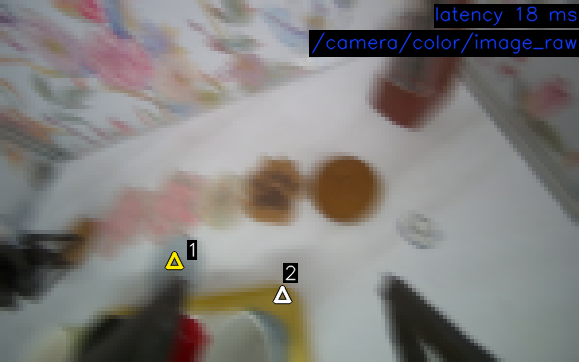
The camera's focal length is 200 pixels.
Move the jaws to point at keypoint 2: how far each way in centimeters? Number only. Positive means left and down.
[-0.3, 19.5]
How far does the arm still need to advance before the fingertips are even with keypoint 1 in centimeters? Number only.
20.3
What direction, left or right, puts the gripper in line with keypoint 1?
left
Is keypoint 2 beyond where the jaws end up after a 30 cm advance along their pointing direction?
no
